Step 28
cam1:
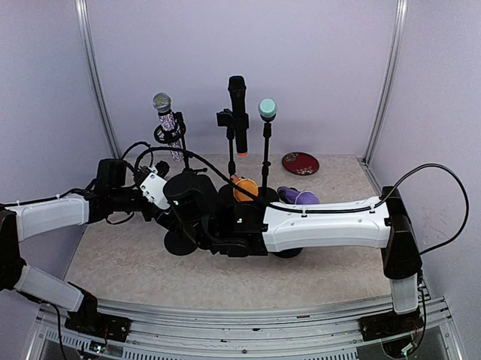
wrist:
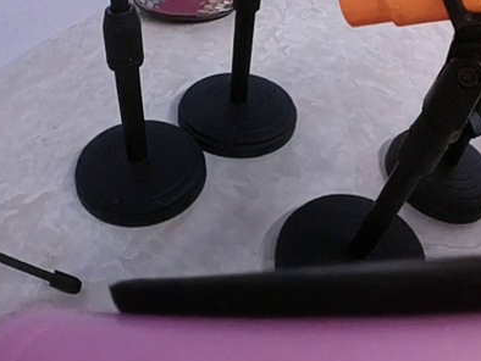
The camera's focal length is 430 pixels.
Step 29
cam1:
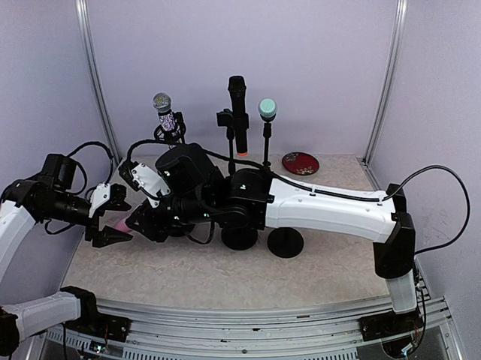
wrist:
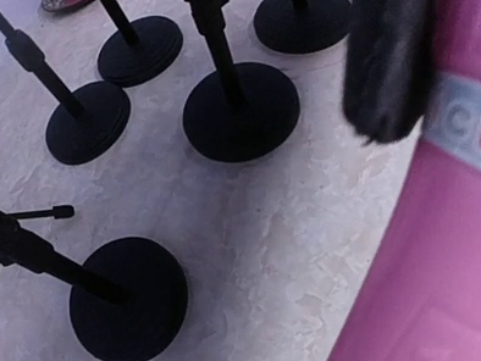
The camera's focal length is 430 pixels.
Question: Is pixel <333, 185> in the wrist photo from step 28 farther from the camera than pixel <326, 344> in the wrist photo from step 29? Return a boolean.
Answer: True

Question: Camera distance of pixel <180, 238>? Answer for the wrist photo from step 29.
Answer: 37.5 centimeters.

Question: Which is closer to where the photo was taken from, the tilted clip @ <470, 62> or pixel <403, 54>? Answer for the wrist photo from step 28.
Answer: The tilted clip @ <470, 62>.

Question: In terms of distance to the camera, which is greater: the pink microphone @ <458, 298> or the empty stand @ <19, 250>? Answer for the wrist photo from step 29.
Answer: The empty stand.

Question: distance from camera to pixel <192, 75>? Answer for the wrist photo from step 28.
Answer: 45.7 centimeters.

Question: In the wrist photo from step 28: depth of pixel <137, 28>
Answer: 25.6 centimeters.

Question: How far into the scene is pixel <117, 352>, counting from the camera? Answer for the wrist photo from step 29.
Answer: 32.4 centimeters.

